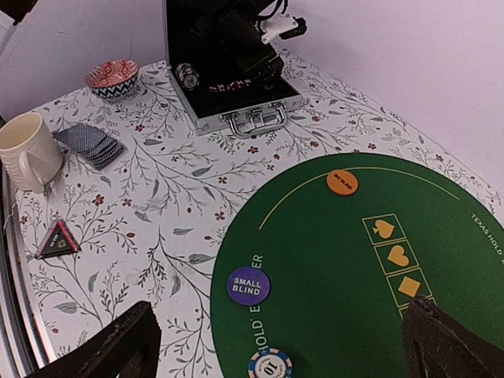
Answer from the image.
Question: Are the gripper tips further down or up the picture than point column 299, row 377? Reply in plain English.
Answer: The gripper tips are further up in the picture.

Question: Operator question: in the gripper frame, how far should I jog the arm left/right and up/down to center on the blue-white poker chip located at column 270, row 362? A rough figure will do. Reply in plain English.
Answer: The gripper should go 1 cm left and 17 cm down.

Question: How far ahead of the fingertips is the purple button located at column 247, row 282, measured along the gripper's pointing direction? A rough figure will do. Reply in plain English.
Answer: I'd say 16 cm.

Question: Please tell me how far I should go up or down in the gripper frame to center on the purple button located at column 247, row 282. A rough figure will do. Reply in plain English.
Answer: In the gripper's frame, the vertical correction needed to align with the purple button located at column 247, row 282 is 16 cm down.

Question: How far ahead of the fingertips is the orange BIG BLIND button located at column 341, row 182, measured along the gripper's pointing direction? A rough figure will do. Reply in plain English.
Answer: I'd say 32 cm.

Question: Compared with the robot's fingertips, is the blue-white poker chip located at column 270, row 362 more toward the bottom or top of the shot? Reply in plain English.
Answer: The blue-white poker chip located at column 270, row 362 is nearer the bottom of the shot than the robot's fingertips.

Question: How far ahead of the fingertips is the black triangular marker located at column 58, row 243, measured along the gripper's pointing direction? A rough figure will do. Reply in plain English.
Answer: I'd say 17 cm.

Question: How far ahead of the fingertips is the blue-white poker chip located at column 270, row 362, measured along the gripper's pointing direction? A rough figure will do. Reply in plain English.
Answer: I'd say 7 cm.

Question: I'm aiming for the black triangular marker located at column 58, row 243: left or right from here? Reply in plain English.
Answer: I'd say left.

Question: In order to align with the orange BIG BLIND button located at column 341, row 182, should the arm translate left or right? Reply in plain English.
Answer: Right!

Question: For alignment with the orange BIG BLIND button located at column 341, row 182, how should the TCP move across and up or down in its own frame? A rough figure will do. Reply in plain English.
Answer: You'd move 10 cm right and 12 cm down.

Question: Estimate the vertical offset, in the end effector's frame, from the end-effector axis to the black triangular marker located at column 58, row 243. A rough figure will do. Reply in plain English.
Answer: You'd move 13 cm down.

